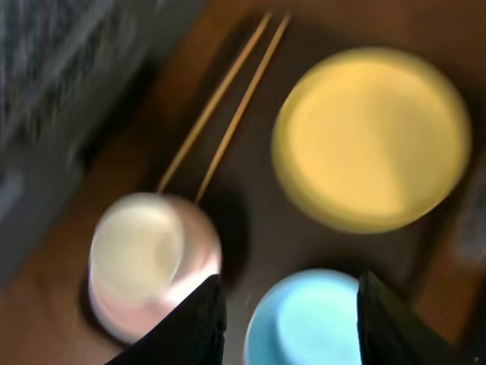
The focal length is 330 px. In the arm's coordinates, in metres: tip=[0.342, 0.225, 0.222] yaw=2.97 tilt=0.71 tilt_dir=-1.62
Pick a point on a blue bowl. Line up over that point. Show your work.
Blue bowl: pixel (302, 330)
Where the gripper would land: (308, 283)
Offset right in the picture: about -0.007 m
Offset up in the picture: about -0.041 m
Picture right, in the arm's axes = (cos(yaw), sin(yaw)) = (cos(2.97), sin(2.97)) = (-0.985, 0.171)
Picture up, in the arm's axes = (-sin(yaw), cos(yaw)) = (-0.171, -0.985)
Move = offset right * picture right + offset up * picture up = -0.007 * (-0.985, 0.171) + (-0.041) * (-0.171, -0.985) = (0.014, 0.039) m
Goal = tip + move = (0.342, 0.225) + (0.014, 0.039) = (0.356, 0.264) m
Distance to move = sqrt(0.014^2 + 0.039^2) = 0.041 m
Lined up to begin with (within 0.02 m)? 0.041 >= 0.02, so no
